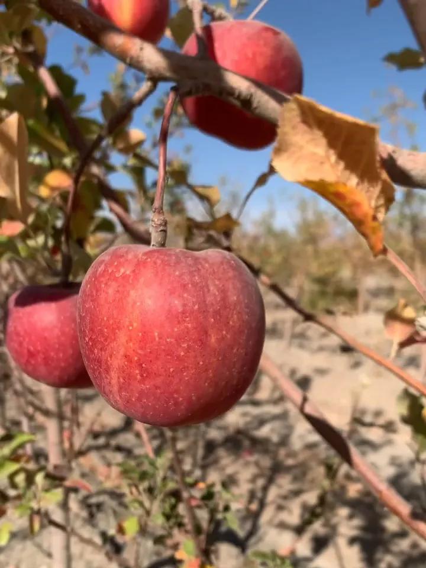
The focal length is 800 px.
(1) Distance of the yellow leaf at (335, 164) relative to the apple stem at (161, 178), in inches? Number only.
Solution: 3.2
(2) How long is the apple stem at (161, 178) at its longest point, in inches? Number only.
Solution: 2.8
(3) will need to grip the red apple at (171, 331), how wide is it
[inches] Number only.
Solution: 3.2
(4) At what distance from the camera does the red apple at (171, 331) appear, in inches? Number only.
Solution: 13.3
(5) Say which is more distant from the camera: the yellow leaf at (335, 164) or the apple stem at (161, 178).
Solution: apple stem
